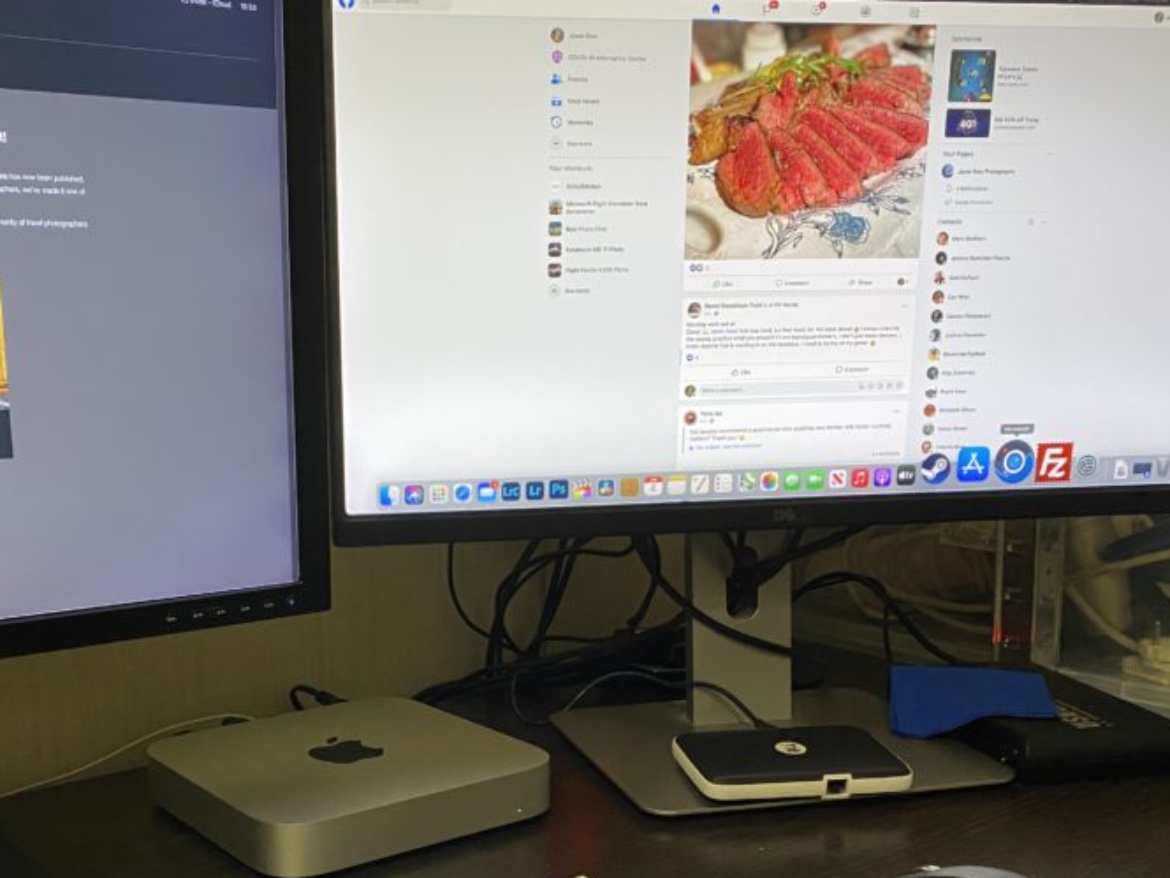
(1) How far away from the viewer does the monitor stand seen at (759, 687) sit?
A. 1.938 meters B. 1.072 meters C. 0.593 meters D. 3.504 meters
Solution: B. 1.072 meters
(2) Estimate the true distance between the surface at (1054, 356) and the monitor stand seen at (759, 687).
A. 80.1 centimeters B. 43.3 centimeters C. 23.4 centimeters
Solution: C. 23.4 centimeters
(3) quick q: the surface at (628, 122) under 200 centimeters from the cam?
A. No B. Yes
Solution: B. Yes
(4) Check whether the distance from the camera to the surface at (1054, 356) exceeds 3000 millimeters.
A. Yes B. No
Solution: B. No
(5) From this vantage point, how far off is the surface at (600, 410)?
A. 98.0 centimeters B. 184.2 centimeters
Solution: A. 98.0 centimeters
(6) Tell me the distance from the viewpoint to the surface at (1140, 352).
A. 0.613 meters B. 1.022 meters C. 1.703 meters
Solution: B. 1.022 meters
